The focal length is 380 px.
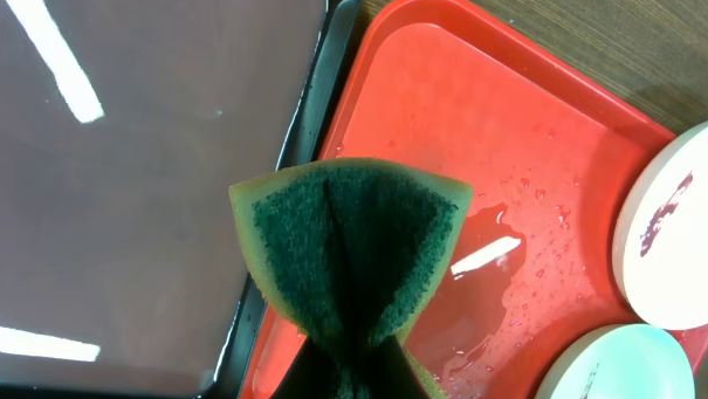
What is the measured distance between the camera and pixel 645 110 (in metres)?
0.295

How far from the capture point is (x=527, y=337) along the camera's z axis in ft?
0.969

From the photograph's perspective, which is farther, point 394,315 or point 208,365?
point 208,365

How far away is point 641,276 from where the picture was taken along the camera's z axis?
0.312 meters

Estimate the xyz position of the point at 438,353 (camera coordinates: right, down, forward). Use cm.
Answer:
(6.1, 11.1, 27.2)

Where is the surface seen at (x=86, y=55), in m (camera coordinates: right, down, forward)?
(-0.127, -0.068, 0.179)

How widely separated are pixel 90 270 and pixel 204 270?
0.182ft

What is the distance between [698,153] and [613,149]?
0.069 m

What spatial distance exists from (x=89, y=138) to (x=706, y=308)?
48.3 cm

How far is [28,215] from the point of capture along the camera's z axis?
183mm

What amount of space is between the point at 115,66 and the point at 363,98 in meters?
0.128

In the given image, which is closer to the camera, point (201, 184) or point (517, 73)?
point (201, 184)

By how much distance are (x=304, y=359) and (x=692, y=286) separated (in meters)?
0.410

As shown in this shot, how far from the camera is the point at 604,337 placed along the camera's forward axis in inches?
11.78

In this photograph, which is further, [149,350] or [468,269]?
[468,269]

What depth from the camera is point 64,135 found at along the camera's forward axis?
0.596 ft

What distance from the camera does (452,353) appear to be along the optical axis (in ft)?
0.904

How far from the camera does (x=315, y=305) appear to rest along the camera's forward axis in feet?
0.262

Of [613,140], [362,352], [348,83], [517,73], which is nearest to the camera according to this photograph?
[362,352]

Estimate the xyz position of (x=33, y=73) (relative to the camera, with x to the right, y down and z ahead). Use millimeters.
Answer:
(-148, -58, 174)

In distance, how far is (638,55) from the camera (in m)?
0.283

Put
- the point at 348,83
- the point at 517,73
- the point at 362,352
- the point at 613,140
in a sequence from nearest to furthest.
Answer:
the point at 362,352
the point at 348,83
the point at 517,73
the point at 613,140

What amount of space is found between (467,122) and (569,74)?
0.070 m
